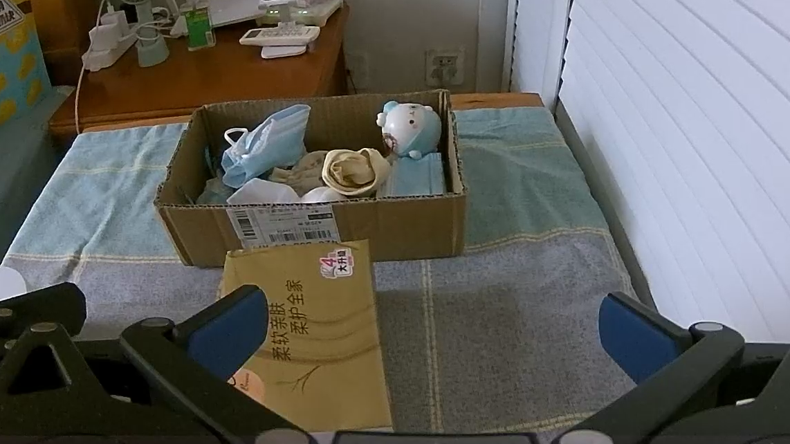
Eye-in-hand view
Sweeping your eyes across from the left edge, would the blue face mask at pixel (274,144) be seen before or after the midpoint?

before

If this photo were printed on thin paper and viewed through the back against a light, would the pale blue plush toy appear to the right or left of the blue face mask?

left

